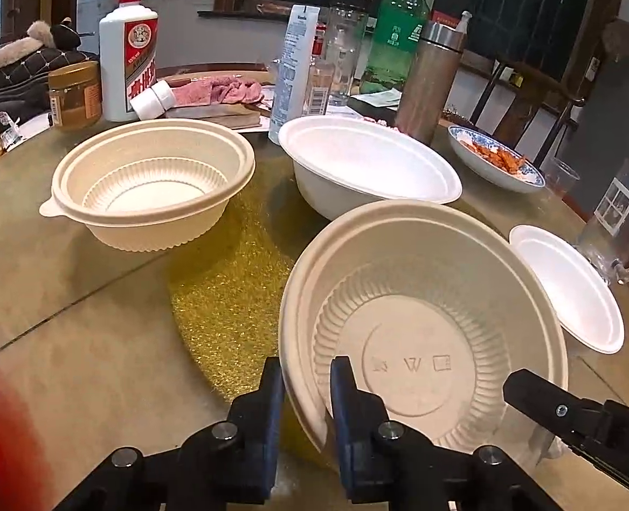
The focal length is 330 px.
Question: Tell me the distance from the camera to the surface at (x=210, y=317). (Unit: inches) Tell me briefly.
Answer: Close to 7 inches.

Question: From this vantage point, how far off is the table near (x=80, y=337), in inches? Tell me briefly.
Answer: Approximately 7 inches.

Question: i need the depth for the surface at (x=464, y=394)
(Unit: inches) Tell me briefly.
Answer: Somewhere near 6 inches.

